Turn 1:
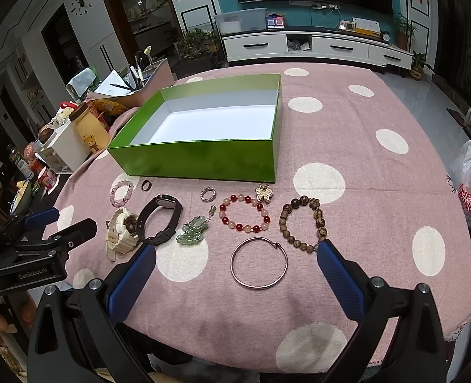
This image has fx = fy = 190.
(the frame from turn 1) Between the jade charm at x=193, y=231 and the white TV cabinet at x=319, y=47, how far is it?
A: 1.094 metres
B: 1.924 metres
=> B
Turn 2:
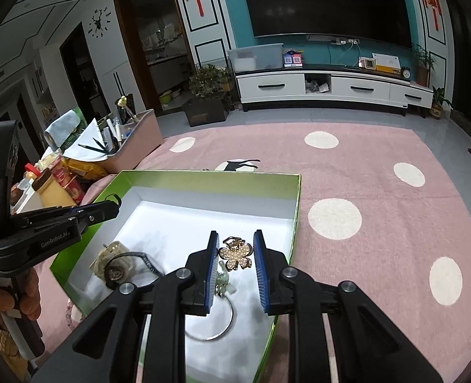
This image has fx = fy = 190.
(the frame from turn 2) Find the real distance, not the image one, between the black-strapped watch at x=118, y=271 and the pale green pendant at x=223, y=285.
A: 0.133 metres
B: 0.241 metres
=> A
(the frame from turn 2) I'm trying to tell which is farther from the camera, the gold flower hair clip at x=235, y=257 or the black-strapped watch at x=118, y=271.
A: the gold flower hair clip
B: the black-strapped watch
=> B
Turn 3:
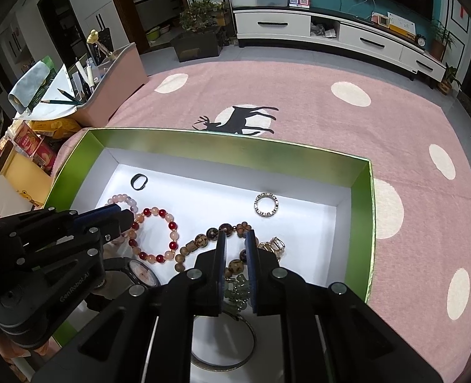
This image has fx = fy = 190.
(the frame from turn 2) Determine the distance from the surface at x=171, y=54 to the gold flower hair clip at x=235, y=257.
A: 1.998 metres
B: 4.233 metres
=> B
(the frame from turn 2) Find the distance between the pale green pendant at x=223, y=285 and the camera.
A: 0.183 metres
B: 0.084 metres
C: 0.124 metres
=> A
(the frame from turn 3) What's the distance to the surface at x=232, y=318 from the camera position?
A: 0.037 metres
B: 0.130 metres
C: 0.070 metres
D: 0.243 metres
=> B
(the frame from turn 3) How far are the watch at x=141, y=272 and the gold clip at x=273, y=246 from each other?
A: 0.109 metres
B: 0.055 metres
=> A
